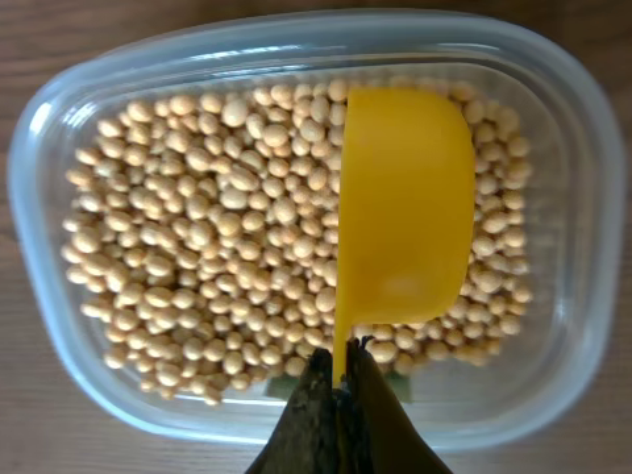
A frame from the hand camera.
As the crow flies, pixel <278, 407> to the yellow scoop @ <403, 210> is 8 cm.
Between the yellow scoop @ <403, 210> and the tan beans @ <200, 237>, the one more in the foreground is the yellow scoop.
Between pixel <561, 223> and pixel <278, 407>, the greater distance from the camera belongs to pixel <278, 407>.
